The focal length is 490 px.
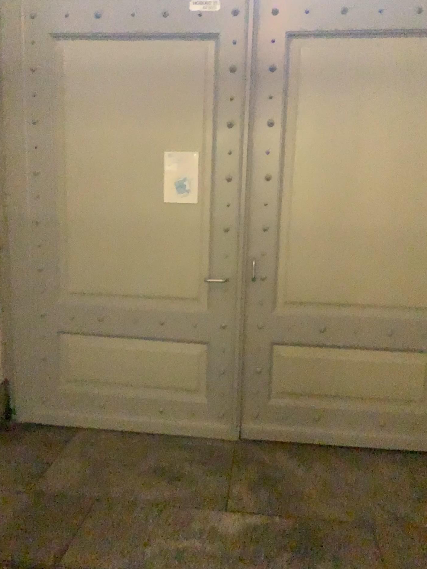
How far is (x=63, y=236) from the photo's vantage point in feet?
10.1

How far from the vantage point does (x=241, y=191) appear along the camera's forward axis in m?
2.90

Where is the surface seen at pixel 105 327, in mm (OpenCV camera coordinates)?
(-697, 278, 3152)

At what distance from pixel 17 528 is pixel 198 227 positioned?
1.84 m

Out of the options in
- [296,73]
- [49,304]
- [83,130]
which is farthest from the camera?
[49,304]

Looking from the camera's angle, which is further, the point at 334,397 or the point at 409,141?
the point at 334,397

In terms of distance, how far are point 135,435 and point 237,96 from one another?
2.22 m

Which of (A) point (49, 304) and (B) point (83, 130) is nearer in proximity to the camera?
(B) point (83, 130)

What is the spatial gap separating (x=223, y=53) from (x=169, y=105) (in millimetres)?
429

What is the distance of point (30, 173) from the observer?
3.03 metres

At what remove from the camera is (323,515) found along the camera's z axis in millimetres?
2463

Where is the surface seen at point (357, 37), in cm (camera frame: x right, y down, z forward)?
(81, -139, 272)

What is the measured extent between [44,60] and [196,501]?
2.67m

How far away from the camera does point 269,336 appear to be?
3053 millimetres

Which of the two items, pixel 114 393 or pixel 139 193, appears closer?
pixel 139 193

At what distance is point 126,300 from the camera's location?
10.2ft

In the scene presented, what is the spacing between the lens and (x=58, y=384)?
325cm

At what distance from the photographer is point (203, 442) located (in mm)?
3114

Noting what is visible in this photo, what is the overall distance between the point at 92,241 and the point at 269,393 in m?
1.48

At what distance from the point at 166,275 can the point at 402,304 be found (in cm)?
145

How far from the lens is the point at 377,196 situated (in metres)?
2.86

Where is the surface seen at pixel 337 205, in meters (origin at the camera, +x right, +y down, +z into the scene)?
(0.74, -0.47, 2.89)

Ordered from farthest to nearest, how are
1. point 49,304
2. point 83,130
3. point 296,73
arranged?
point 49,304
point 83,130
point 296,73
